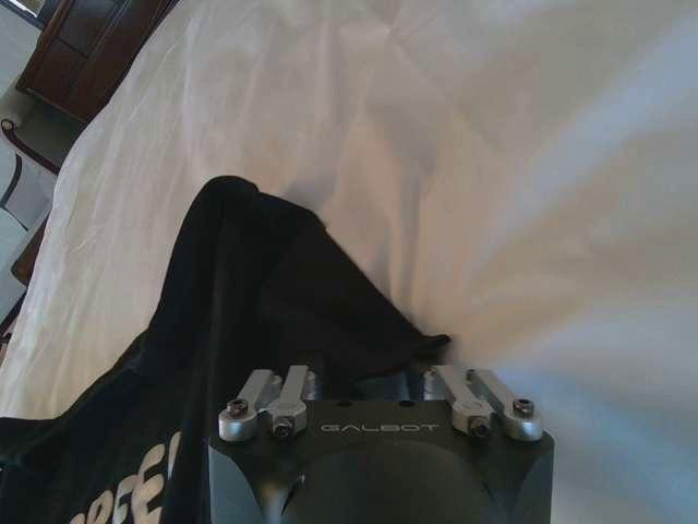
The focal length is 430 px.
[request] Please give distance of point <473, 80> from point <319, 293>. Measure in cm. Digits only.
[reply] 14.8
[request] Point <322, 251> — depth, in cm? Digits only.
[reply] 26.5
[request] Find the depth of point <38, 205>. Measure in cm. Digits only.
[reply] 323.4
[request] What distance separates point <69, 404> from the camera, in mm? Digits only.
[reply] 455
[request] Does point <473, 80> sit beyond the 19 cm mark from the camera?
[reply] yes
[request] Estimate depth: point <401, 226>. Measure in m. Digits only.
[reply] 0.233
